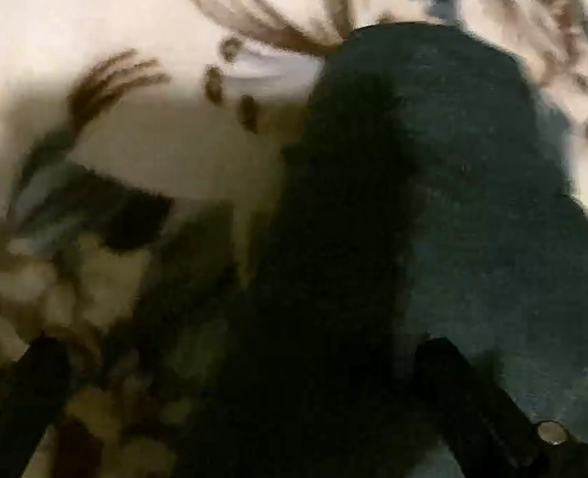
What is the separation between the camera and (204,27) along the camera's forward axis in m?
0.113

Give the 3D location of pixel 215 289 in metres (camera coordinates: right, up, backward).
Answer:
(-0.021, -0.014, -0.116)

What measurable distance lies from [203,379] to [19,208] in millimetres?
68

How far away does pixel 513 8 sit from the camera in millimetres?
172

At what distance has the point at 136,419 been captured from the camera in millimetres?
108

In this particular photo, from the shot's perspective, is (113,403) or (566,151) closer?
(113,403)

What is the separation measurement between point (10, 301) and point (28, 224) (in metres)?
0.021

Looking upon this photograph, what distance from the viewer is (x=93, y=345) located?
4.05 inches

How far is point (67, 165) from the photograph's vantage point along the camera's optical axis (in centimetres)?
9.9

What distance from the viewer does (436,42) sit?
0.468 ft

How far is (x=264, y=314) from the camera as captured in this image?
115 millimetres

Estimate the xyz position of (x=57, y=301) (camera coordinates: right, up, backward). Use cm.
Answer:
(-6.0, -1.7, -9.9)

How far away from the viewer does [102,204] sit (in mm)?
103

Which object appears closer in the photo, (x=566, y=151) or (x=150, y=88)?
(x=150, y=88)

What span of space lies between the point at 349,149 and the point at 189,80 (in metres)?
0.049

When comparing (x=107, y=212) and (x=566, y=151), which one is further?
(x=566, y=151)

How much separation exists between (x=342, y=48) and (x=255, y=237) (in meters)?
0.067

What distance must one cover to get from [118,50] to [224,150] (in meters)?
0.041

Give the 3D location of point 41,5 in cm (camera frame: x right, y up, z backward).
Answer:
(-6.9, 6.5, -9.3)

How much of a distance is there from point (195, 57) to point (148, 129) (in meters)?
0.025

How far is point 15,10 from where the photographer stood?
0.090m
